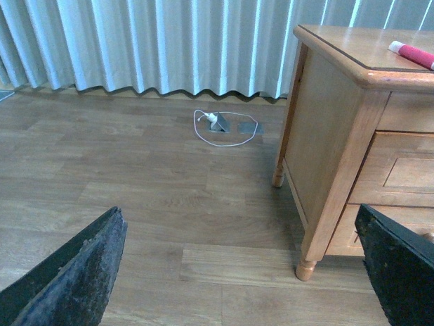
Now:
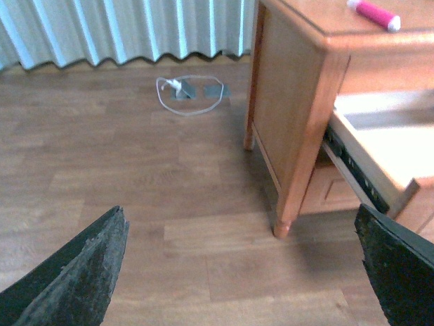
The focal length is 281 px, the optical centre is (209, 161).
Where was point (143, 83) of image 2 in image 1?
[181, 113]
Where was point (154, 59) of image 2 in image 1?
[195, 93]
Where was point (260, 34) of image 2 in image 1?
[300, 74]
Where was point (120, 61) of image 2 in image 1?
[163, 92]
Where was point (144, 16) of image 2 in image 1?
[191, 54]
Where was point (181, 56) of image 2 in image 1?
[220, 93]
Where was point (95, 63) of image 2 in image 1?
[140, 91]
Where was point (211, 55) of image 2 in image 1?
[249, 95]
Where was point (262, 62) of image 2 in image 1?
[300, 100]
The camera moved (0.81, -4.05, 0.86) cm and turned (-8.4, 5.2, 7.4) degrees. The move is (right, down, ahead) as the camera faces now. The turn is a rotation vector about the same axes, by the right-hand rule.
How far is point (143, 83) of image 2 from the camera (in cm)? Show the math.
In image 1: (181, 113)
Lens distortion: small
Corrected for the turn = (181, 113) rotated by (8.4, -5.2, -7.4) degrees = (144, 74)
Disparity in y = 74 - 83 = -9 px, too small to triangulate
Estimated depth: about 136.4 cm
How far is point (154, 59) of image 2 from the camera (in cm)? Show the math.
In image 1: (195, 93)
Lens distortion: small
Corrected for the turn = (195, 93) rotated by (8.4, -5.2, -7.4) degrees = (156, 51)
Disparity in y = 51 - 59 = -8 px, too small to triangulate
Estimated depth: about 149.0 cm
